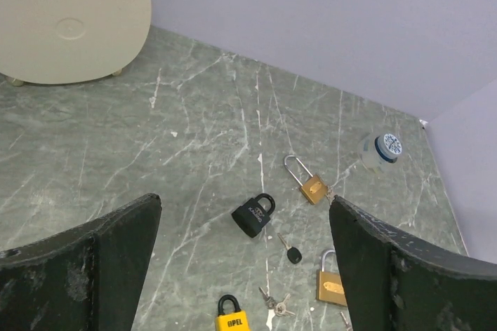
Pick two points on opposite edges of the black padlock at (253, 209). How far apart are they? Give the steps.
Actual size ~ 5.2 cm
Opposite edges: (246, 201), (266, 224)
Apparent size = sqrt((266 - 246)**2 + (224 - 201)**2) = 30 px
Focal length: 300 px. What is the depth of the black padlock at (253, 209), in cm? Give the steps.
Depth = focal length * actual size / apparent size = 300 * 5.2 / 30 = 52.0 cm
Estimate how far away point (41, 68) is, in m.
0.45
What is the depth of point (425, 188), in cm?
83.3
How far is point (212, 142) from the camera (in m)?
0.59
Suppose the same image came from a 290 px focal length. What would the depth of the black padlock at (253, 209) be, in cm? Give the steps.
Depth = focal length * actual size / apparent size = 290 * 5.2 / 30 = 50.3 cm
